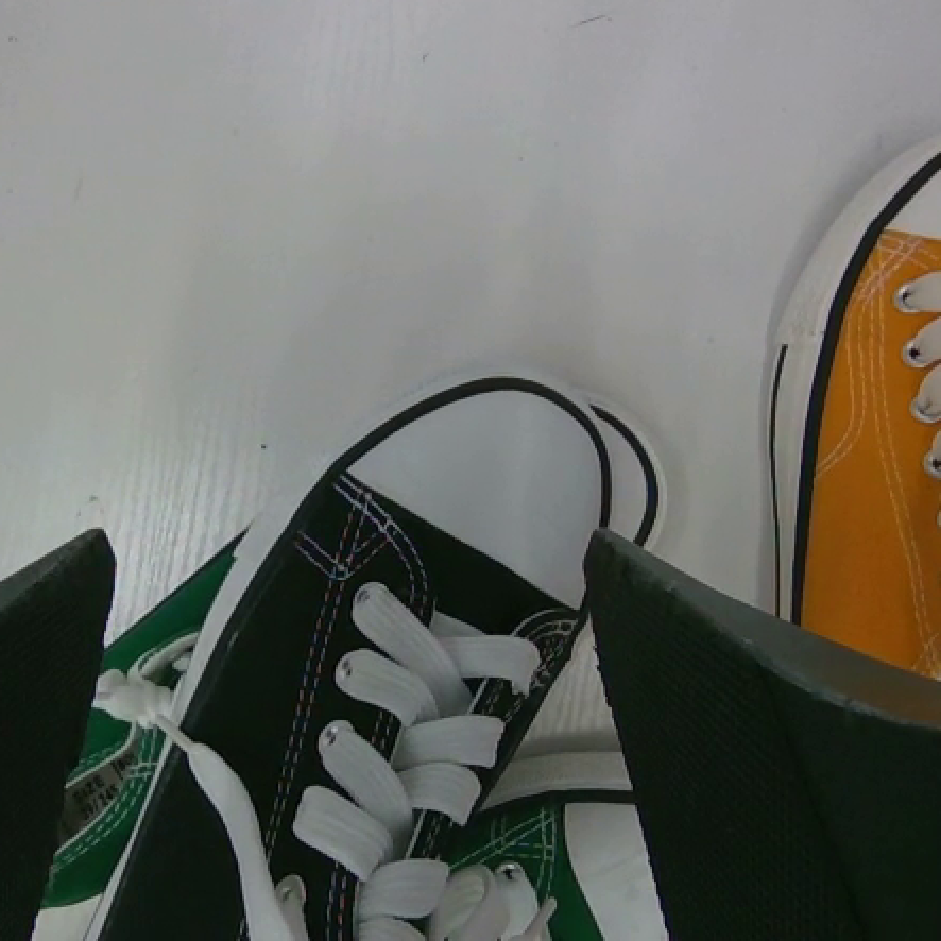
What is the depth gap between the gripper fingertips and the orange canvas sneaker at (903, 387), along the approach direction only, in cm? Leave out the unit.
8.6
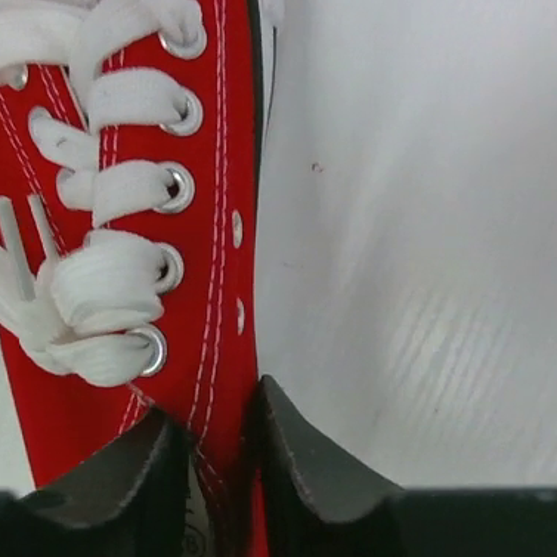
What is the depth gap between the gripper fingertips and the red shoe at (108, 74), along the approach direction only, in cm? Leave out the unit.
3.0
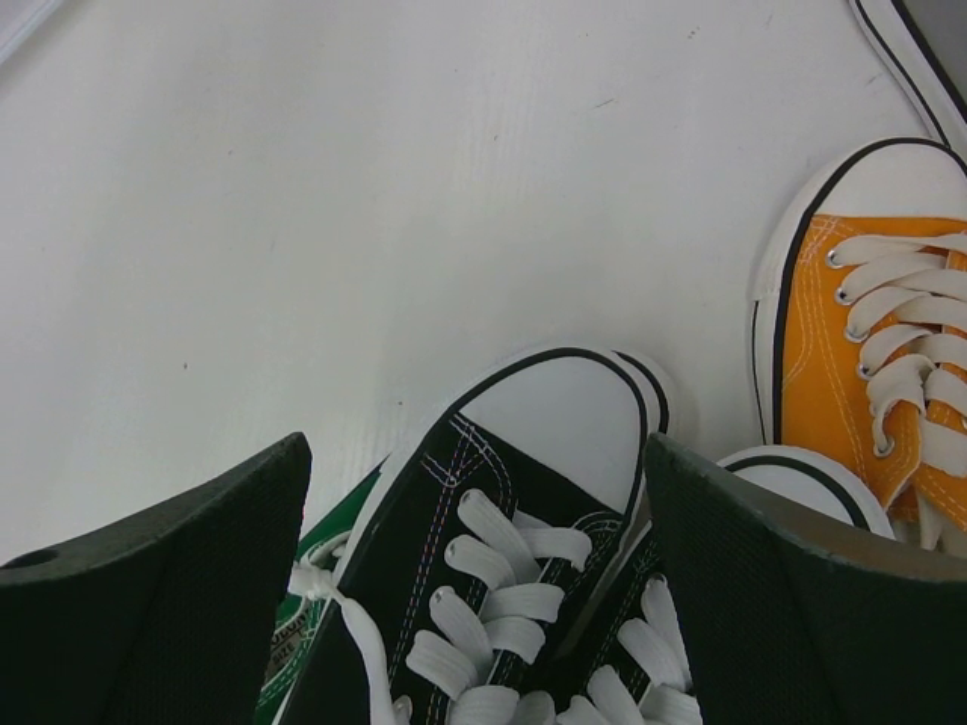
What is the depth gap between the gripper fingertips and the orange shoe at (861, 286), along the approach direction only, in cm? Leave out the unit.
9.6
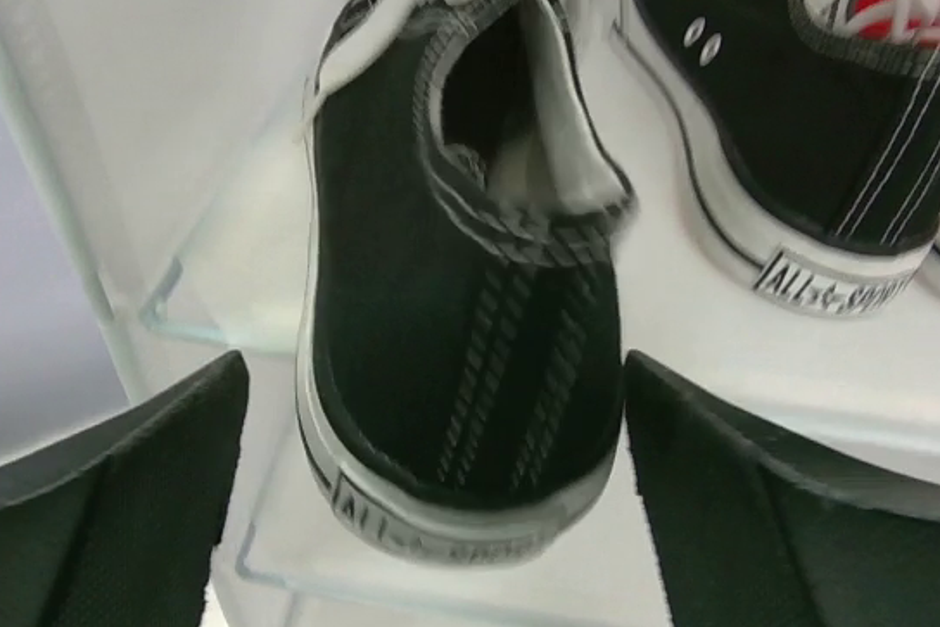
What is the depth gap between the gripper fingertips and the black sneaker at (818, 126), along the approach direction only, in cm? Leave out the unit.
5.7
